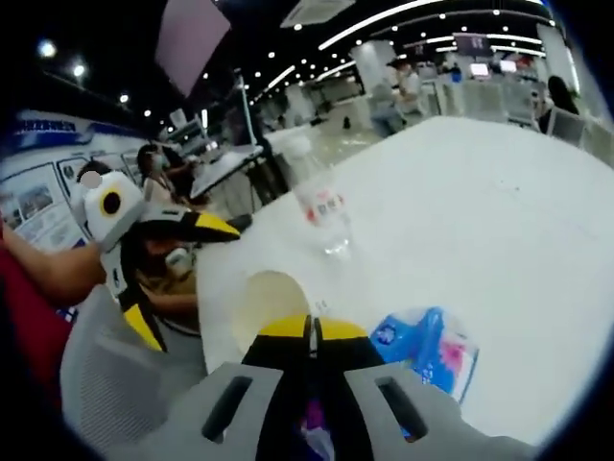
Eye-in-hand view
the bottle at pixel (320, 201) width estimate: 5.5 cm
